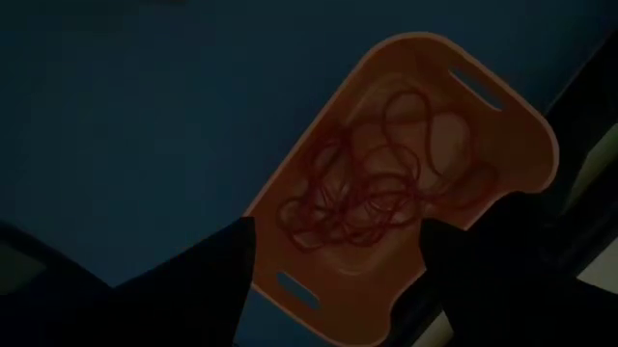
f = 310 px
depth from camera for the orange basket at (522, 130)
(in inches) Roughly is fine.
About 6 inches from the camera.
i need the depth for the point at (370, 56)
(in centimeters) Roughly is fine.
Roughly 13 centimeters.
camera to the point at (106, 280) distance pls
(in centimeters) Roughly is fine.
I'd say 25 centimeters.
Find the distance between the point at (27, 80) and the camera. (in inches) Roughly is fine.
The depth is 8 inches.
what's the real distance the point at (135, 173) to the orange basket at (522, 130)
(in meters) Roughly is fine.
Around 0.24 meters, point to point.
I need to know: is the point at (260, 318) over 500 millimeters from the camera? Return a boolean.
False
